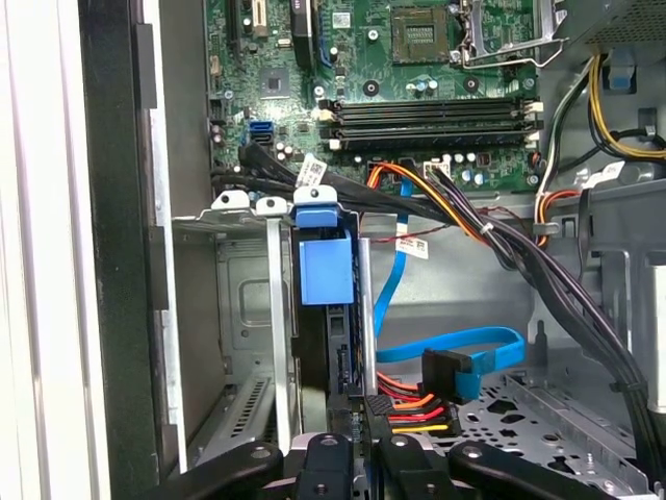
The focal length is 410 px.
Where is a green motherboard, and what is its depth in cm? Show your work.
Pixel: (382, 54)
Endpoints: (209, 95), (535, 95)
Size in pixels = 535 - 209 = 326 px
Real size ≈ 24.3 cm
Distance = focal length × real size / size in pixels = 410 × 24.3 / 326 = 30.6 cm
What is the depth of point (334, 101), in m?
0.303
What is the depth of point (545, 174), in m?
0.302
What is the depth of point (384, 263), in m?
0.330
